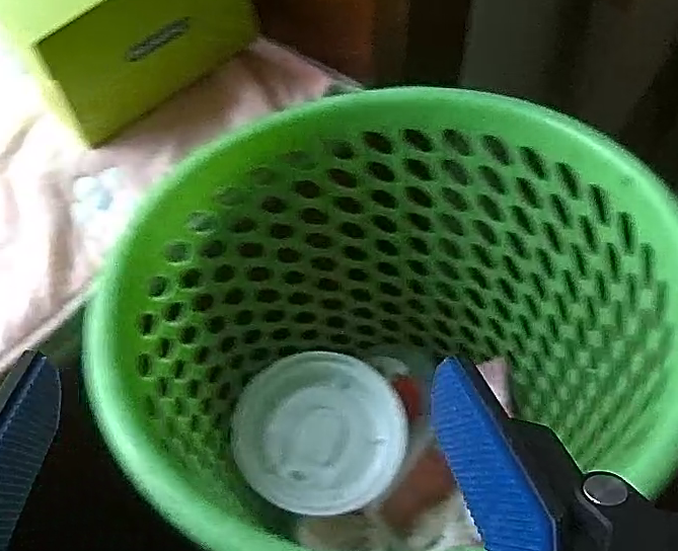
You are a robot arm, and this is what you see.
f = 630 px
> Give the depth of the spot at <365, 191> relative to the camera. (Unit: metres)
0.373
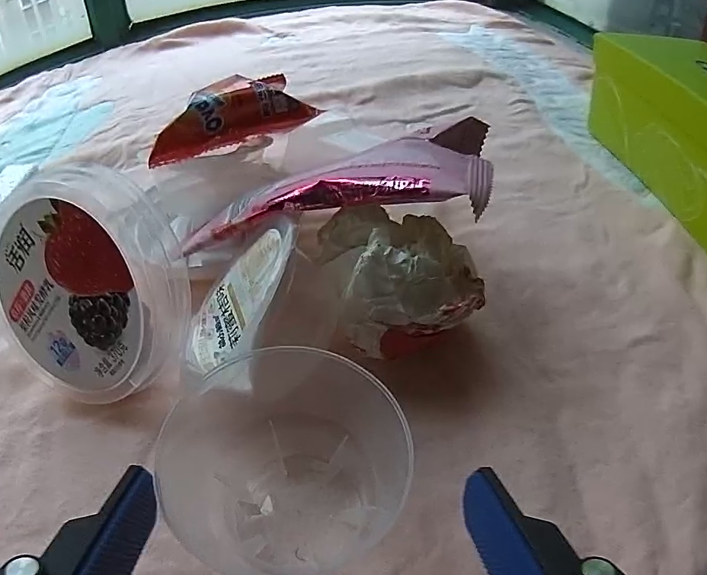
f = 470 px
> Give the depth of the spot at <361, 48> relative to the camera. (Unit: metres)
0.451
